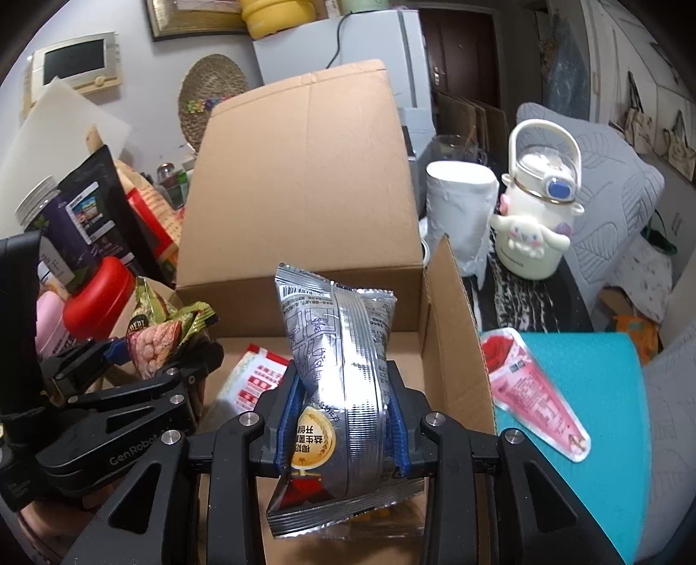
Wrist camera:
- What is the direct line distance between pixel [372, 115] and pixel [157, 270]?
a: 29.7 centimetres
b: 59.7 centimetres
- a
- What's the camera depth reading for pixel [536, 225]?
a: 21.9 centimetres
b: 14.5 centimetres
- a
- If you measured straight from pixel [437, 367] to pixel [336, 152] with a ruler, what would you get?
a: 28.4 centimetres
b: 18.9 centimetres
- b
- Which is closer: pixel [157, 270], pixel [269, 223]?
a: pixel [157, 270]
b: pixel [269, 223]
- b
